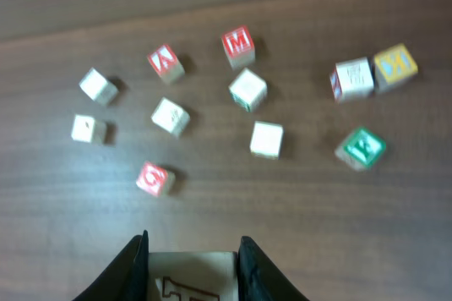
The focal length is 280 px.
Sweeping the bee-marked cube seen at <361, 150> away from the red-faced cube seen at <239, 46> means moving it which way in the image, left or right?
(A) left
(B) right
(B) right
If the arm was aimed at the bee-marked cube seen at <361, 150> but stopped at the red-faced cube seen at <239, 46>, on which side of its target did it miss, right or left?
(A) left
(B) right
(A) left
